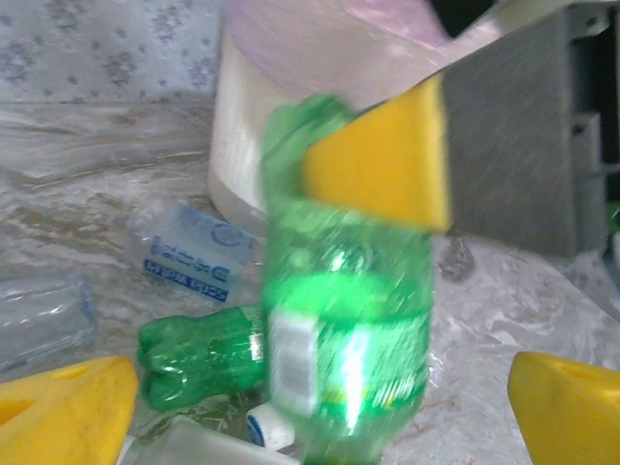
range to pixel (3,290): 0.24 meters
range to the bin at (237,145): 0.35 meters
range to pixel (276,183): 0.12 meters
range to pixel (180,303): 0.33 meters
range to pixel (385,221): 0.09 meters
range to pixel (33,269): 0.30 meters
